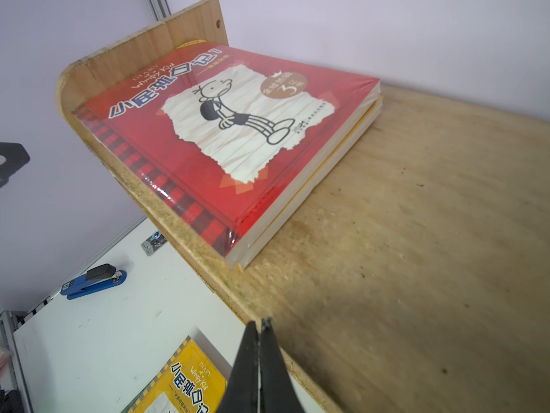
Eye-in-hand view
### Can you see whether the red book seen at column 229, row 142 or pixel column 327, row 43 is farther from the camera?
Pixel column 327, row 43

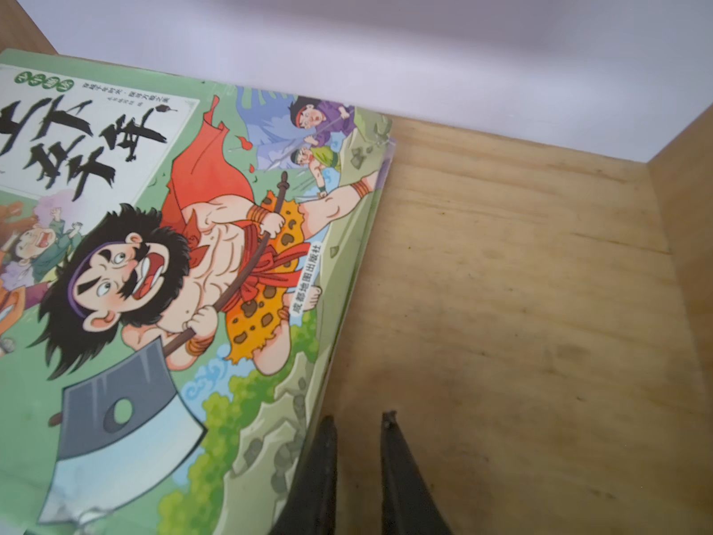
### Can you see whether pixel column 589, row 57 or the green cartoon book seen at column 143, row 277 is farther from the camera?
Pixel column 589, row 57

